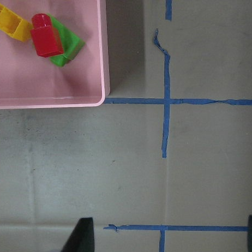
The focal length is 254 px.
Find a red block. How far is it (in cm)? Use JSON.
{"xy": [43, 35], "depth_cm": 36.8}
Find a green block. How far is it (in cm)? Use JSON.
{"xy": [68, 44], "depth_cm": 39.8}
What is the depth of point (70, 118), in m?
0.451
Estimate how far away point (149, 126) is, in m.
0.453
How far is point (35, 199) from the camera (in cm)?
47.7
